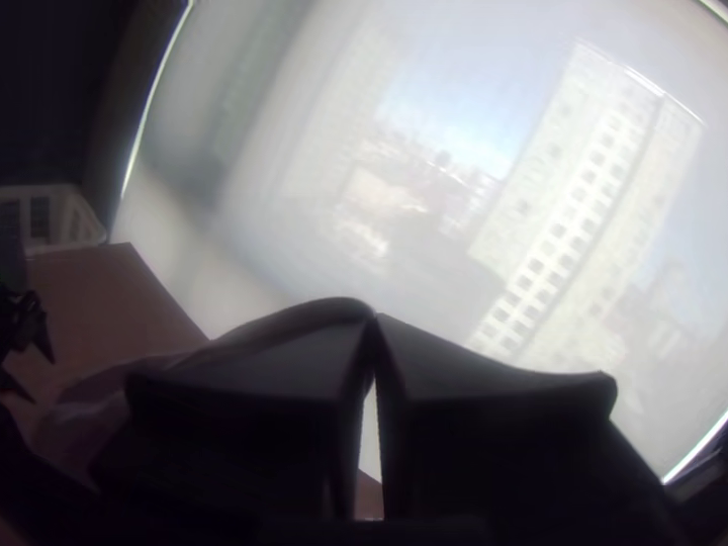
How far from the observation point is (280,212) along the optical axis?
2.660 feet

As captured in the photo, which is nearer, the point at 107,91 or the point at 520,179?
the point at 520,179

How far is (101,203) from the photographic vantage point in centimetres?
120.0

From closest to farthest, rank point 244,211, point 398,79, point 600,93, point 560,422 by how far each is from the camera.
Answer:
point 560,422, point 600,93, point 398,79, point 244,211

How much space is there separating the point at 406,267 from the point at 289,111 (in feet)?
1.517

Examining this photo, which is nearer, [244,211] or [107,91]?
[244,211]

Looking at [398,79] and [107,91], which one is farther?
[107,91]

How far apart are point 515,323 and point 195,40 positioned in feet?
4.047

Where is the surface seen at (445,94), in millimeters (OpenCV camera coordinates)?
(164, -356, 618)

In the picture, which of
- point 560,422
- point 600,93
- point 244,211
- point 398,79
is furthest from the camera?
point 244,211

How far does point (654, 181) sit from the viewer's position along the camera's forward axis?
479 mm

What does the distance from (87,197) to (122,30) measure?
83.7 cm

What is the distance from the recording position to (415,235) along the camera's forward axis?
27.59 inches

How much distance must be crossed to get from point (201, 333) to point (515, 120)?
819 mm

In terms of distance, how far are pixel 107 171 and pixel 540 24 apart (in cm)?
161.9

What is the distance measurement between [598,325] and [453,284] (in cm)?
31.8

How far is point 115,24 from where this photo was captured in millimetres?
990

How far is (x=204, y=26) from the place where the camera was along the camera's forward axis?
83.2cm

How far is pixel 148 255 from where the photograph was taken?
1052 mm

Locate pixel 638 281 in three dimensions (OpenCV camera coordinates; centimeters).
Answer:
(53.7, 3.5, 52.7)

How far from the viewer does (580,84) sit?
503 mm

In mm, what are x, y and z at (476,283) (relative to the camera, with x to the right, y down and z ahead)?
(224, 24, 668)

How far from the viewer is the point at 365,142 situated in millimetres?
704
